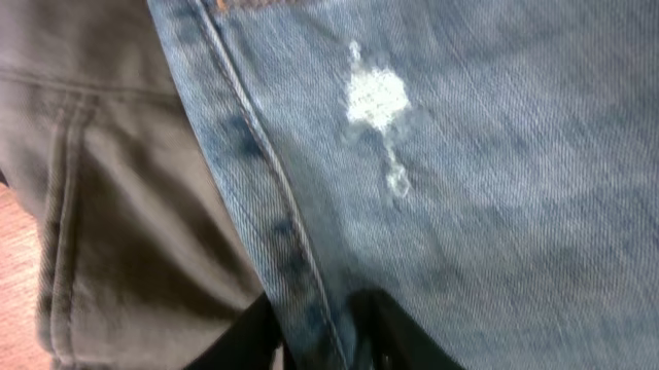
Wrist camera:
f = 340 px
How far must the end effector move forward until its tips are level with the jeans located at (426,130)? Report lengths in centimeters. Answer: 1.3
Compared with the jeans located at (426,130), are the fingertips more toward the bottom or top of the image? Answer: bottom
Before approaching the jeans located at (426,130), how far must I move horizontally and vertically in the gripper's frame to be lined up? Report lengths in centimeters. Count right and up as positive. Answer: 2.6, 4.8
